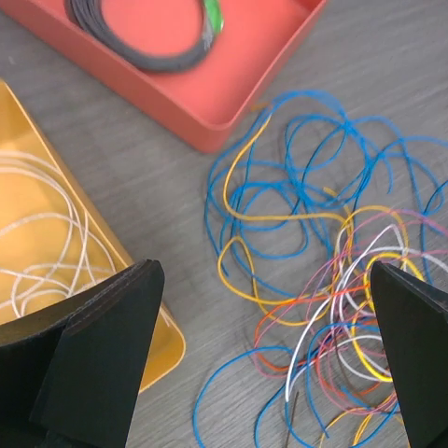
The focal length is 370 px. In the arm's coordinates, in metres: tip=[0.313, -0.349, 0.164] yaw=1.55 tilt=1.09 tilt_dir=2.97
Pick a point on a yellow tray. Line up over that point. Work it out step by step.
Yellow tray: at (7, 198)
Where the gripper would land: (215, 284)
Offset right in the picture: about -0.148 m
Offset up in the picture: about 0.057 m
Picture right, in the arm's axes = (cos(yaw), sin(yaw)) = (cos(1.55), sin(1.55)) = (0.021, 1.000)
Picture up, in the arm's axes = (-sin(yaw), cos(yaw)) = (-1.000, 0.021)
Move = offset right * picture right + offset up * picture up = -0.148 * (0.021, 1.000) + 0.057 * (-1.000, 0.021) = (-0.060, -0.147) m
Goal = tip + move = (0.313, -0.349) + (-0.060, -0.147) = (0.253, -0.496) m
Distance to move = sqrt((-0.060)^2 + (-0.147)^2) = 0.159 m
Lined up before the move (within 0.02 m)? 0.159 >= 0.02, so no
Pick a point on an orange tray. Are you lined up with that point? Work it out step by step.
Orange tray: at (200, 103)
Where the gripper would land: (215, 284)
Offset right in the picture: about -0.018 m
Offset up in the picture: about 0.149 m
Picture right, in the arm's axes = (cos(yaw), sin(yaw)) = (cos(1.55), sin(1.55)) = (0.021, 1.000)
Picture up, in the arm's axes = (-sin(yaw), cos(yaw)) = (-1.000, 0.021)
Move = offset right * picture right + offset up * picture up = -0.018 * (0.021, 1.000) + 0.149 * (-1.000, 0.021) = (-0.149, -0.015) m
Goal = tip + move = (0.313, -0.349) + (-0.149, -0.015) = (0.164, -0.364) m
Distance to move = sqrt((-0.149)^2 + (-0.015)^2) = 0.150 m
Lined up (within 0.02 m)? 0.150 >= 0.02, so no
